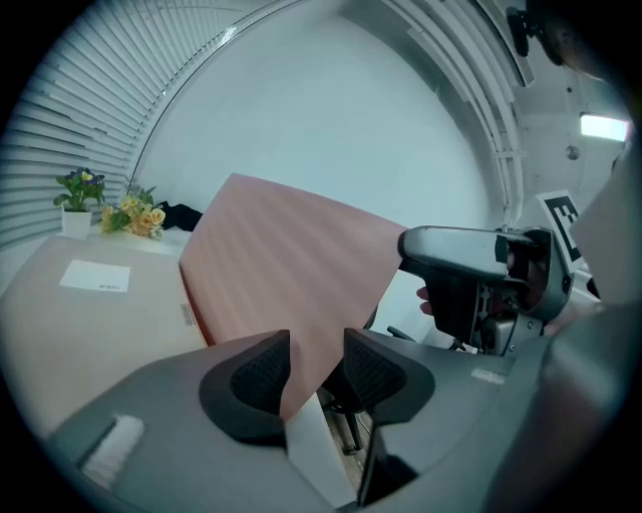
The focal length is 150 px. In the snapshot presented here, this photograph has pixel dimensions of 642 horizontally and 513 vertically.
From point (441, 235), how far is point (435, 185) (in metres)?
1.37

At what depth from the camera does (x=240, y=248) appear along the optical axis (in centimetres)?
15.4

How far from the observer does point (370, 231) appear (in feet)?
0.39

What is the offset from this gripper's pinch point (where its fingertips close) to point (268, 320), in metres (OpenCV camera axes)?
(-0.054, 0.003, 0.009)

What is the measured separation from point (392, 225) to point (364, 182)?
2.673ft

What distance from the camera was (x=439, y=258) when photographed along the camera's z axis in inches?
3.31

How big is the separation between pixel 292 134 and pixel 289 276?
778 millimetres

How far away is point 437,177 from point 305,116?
1116mm

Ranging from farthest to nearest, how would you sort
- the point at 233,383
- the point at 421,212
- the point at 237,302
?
the point at 421,212
the point at 237,302
the point at 233,383

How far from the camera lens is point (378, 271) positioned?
108 mm

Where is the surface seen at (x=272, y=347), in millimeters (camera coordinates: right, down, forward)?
(-28, 53, 75)

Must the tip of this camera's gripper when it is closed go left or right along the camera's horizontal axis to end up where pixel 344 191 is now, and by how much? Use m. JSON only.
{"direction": "right", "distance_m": 0.113}

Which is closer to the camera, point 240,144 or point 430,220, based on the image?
point 240,144

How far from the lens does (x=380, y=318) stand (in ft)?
3.62

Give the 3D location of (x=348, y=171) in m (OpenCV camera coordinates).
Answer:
(0.143, -0.449, 0.760)

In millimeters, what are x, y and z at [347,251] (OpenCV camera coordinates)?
(20, -2, 120)

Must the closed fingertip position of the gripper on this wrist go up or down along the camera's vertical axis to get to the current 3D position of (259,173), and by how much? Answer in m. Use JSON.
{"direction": "up", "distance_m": 0.427}

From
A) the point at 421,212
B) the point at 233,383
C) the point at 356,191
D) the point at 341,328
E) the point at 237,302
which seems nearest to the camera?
the point at 233,383

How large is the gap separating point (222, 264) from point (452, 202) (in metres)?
1.76

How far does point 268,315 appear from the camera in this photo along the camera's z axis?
12.0cm

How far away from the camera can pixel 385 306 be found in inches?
42.78

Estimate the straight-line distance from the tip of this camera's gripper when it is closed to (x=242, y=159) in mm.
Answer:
773

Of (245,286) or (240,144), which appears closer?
(245,286)

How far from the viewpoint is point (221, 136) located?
509mm

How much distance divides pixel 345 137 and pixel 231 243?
85.8 cm

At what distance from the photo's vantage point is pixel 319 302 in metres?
0.12

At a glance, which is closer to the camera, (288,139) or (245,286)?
(245,286)
